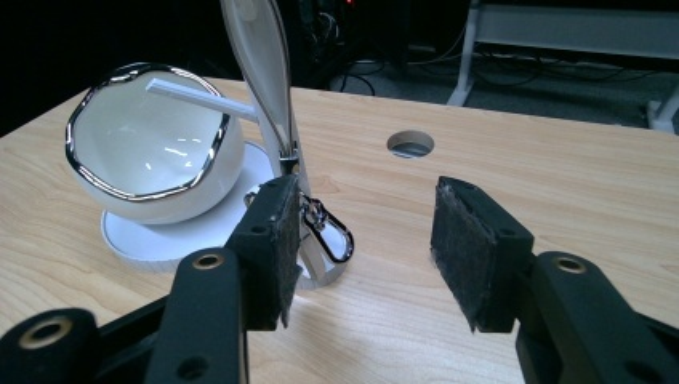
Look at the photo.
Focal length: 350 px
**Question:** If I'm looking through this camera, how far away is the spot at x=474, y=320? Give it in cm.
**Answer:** Depth: 8.1 cm.

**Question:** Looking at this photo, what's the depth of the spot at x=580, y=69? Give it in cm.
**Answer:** Maybe 170.5 cm.

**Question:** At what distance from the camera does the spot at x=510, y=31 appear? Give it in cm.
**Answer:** About 139.5 cm from the camera.

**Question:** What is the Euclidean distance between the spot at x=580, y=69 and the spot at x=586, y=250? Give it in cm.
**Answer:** About 187.9 cm.

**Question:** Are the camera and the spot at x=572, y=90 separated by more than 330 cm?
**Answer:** no

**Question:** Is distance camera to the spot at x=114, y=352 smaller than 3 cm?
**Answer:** no

